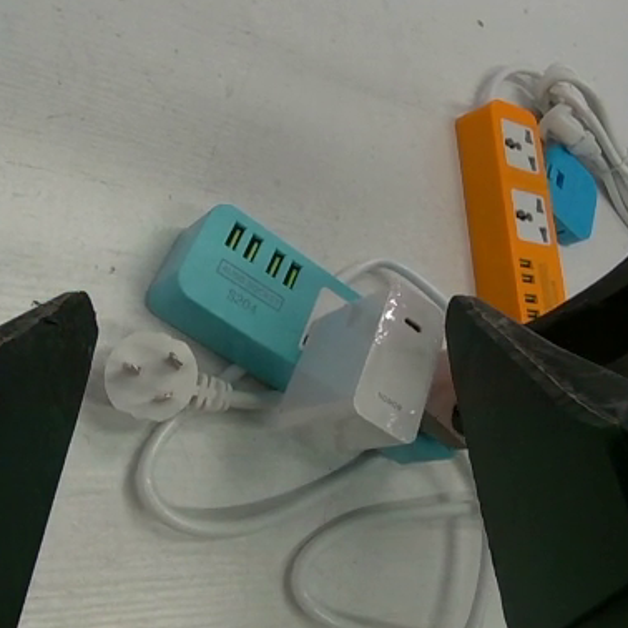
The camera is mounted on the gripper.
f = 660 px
Input: Two claims: the teal power strip at x=235, y=288 is to the left of the white charger block at x=358, y=392, or the teal power strip at x=235, y=288 is to the right of the white charger block at x=358, y=392, from the camera's view. Which direction appears in the true claim: right or left? Answer in JSON.
Output: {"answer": "left"}
Input: Suppose a toss meant for the white charger block at x=358, y=392 hit the orange power strip at x=500, y=157 instead. Did it go wide to the right or left of the target, as seen by the camera? Answer in JSON.
Output: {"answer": "right"}
Input: When pixel columns are numbered from the right, which object has the smaller column index, the teal power strip at x=235, y=288 or the orange power strip at x=500, y=157? Answer in JSON.
Output: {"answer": "the orange power strip"}
Input: Reading the picture as a north-up map, is the white charger block at x=358, y=392 further south than the orange power strip at x=500, y=157? Answer in JSON.
Output: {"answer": "yes"}
Input: If the photo is cropped starting at the lower edge, would the orange power strip at x=500, y=157 be removed before the teal power strip at x=235, y=288? Answer in JSON.
Output: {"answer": "no"}
